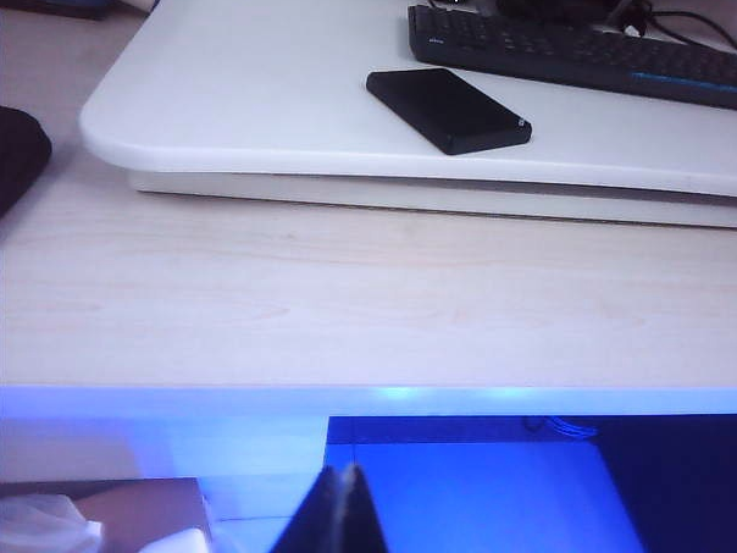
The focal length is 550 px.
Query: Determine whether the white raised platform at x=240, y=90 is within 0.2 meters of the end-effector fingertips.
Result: No.
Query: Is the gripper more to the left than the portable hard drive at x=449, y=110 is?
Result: Yes.
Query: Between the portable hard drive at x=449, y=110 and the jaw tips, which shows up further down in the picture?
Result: The jaw tips.
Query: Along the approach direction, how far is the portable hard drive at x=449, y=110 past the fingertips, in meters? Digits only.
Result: 0.349
